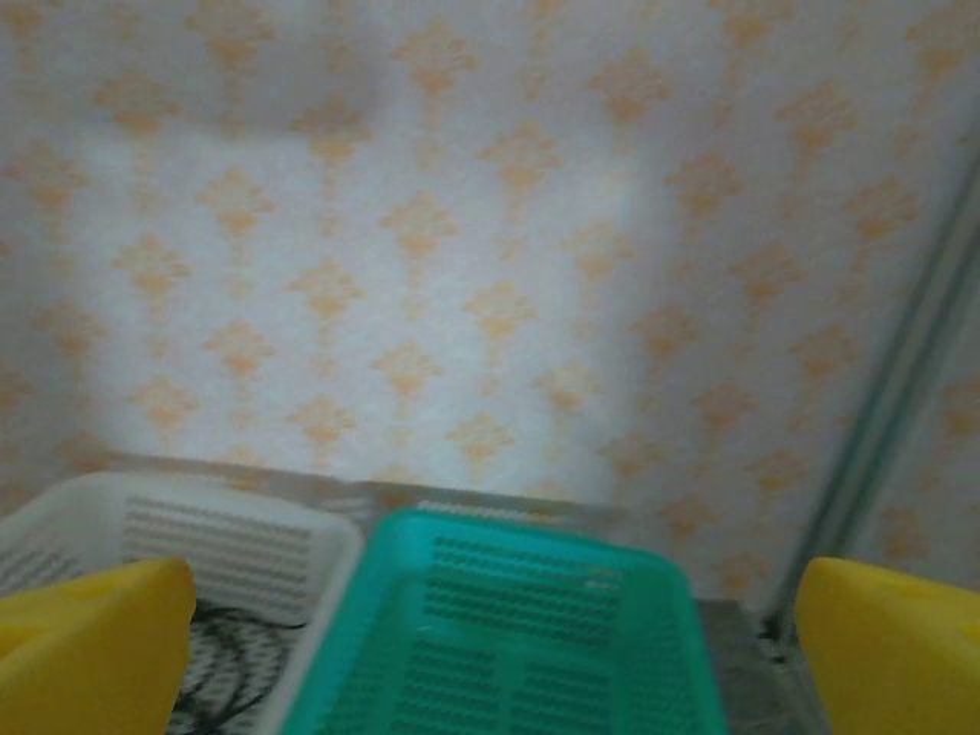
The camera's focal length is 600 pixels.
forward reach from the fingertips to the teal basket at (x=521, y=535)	332 millimetres
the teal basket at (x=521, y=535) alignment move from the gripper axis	right: 21 millimetres / down: 288 millimetres
